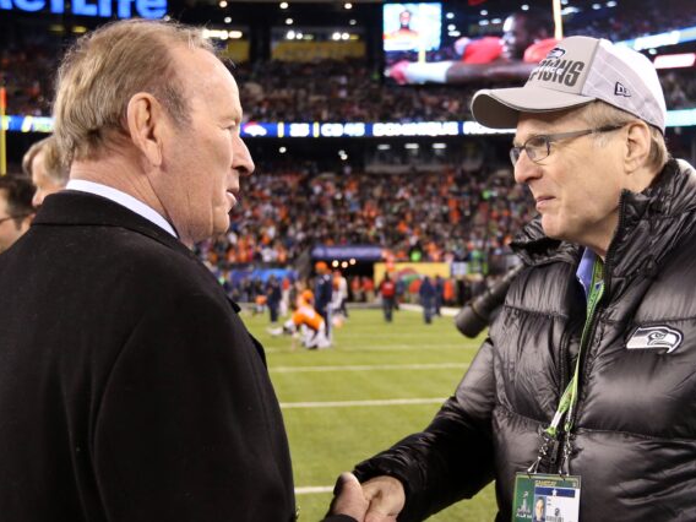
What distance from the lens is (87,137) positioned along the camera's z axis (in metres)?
1.66

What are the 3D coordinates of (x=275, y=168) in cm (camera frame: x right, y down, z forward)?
(-415, -526, 4961)

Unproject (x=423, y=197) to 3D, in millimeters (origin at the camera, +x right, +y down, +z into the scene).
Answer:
(4039, -3382, 46739)

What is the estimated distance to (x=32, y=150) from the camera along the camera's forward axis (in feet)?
16.9

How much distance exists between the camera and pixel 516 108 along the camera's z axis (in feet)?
7.79

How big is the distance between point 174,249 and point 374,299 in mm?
37687

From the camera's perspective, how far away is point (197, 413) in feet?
4.47

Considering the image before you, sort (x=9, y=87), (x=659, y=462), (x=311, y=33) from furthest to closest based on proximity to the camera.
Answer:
(x=311, y=33) → (x=9, y=87) → (x=659, y=462)

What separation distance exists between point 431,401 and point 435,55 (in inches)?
1580

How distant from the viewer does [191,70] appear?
5.54 feet

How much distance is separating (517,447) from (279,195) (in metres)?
44.7

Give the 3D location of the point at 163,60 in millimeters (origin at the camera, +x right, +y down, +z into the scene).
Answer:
(-350, -380, 1657)

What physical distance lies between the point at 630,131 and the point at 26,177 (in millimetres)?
4551

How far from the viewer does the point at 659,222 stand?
86.6 inches

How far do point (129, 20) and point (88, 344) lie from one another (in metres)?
0.81

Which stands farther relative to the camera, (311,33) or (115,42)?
(311,33)

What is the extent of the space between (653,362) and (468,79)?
47.5 m

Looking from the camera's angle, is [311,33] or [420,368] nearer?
[420,368]

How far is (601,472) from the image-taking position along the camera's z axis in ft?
6.84

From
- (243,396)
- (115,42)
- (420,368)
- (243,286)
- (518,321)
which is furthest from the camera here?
(243,286)

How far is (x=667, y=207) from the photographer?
2201 millimetres

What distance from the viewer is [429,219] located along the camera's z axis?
147ft

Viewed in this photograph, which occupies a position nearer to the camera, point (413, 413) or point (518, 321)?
point (518, 321)
